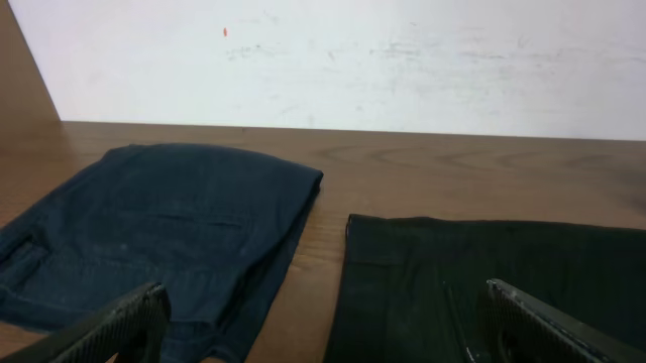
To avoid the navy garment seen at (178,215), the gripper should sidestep right.
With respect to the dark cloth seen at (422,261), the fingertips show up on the left side of the frame.
